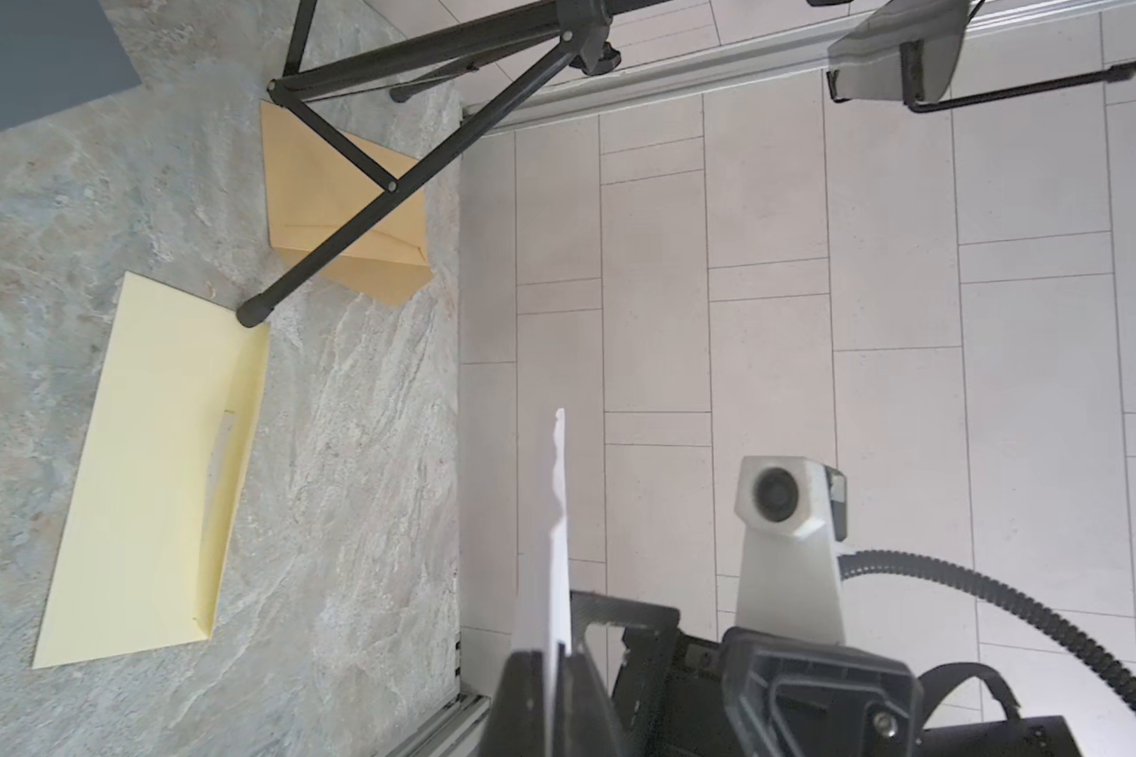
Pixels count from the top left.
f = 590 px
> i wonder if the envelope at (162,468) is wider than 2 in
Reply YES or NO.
YES
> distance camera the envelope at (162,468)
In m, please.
0.392 m, roughly.
